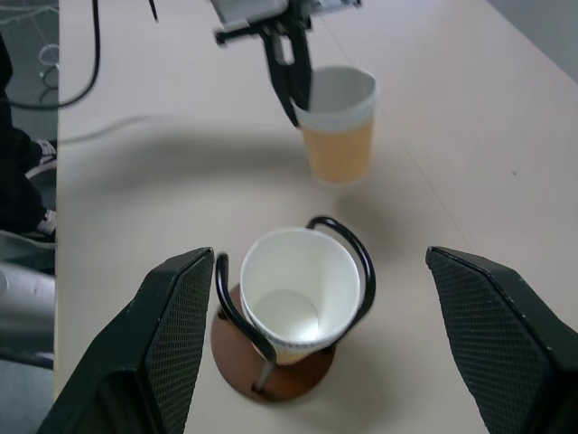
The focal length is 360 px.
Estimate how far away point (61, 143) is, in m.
0.388
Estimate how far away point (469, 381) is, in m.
0.081
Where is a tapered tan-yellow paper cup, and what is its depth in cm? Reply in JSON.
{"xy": [336, 126], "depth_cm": 29.0}
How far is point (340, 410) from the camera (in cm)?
27.2
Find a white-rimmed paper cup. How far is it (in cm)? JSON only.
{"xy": [300, 276], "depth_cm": 27.8}
